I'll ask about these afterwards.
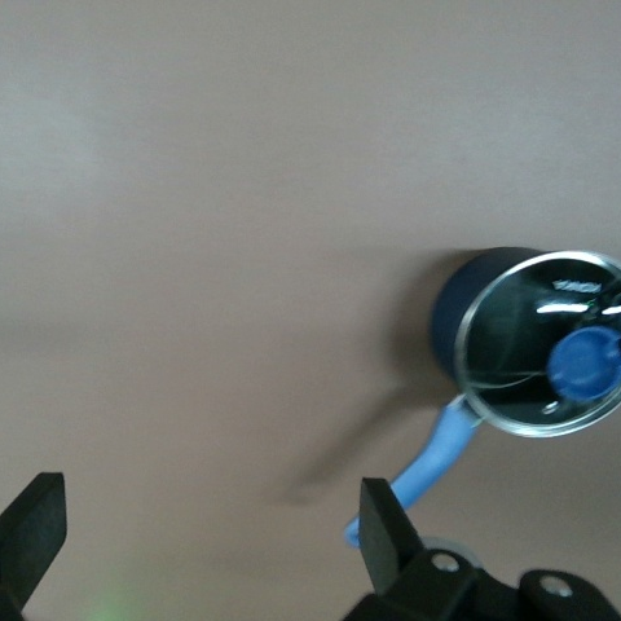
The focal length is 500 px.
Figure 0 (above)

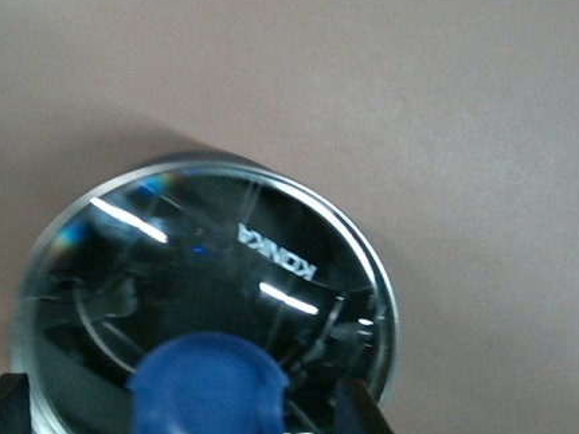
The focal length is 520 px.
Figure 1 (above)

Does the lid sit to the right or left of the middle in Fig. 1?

Left

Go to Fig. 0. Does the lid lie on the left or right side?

Right

